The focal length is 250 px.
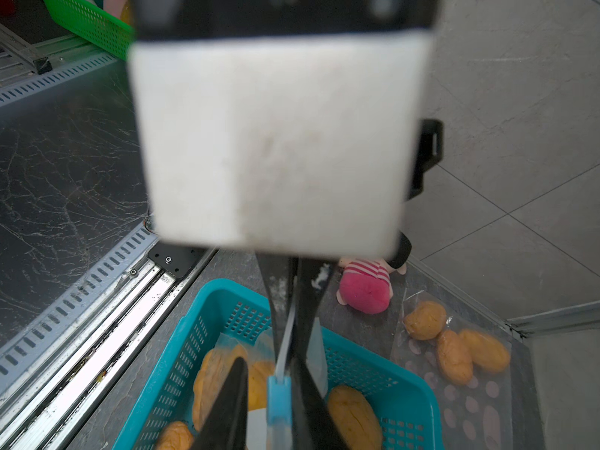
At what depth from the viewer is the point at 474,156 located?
51.3cm

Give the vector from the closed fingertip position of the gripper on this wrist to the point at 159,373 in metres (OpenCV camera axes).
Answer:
(-0.135, 0.092, 0.150)

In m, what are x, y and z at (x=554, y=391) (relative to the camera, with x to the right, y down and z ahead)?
(0.531, 0.327, 0.597)

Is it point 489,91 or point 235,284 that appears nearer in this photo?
point 235,284

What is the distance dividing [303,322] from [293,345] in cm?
1.2

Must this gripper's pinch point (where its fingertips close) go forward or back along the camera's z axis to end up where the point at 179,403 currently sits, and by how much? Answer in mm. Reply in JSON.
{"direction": "forward", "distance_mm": 220}

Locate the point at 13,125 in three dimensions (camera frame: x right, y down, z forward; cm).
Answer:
(-51.8, -16.9, 39.8)

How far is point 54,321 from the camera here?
30.2cm

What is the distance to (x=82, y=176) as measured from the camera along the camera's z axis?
40.7cm

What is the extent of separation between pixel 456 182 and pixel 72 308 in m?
0.70

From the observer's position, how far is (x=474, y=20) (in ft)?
1.32

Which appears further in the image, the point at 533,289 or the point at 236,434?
the point at 533,289

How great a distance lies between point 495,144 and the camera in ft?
1.61

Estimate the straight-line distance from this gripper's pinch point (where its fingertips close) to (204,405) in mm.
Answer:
260

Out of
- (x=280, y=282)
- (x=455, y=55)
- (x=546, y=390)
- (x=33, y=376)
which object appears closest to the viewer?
(x=280, y=282)

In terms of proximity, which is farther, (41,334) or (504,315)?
(504,315)

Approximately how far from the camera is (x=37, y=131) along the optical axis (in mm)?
410

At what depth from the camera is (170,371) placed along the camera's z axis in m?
0.25

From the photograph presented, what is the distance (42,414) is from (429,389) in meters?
0.49

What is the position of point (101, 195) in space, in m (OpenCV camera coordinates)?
(-0.349, -0.049, 0.406)

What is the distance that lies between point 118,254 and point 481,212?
27.51 inches

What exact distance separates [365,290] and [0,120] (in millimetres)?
716

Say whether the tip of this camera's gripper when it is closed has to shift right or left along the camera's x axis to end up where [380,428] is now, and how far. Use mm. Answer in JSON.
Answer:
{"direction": "right", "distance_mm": 123}

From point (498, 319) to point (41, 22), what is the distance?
130.3 centimetres

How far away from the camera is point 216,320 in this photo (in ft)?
1.15

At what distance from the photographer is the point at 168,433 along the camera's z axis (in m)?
0.27

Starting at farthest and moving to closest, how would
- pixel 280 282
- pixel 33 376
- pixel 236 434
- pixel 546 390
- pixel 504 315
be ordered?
1. pixel 504 315
2. pixel 546 390
3. pixel 33 376
4. pixel 280 282
5. pixel 236 434
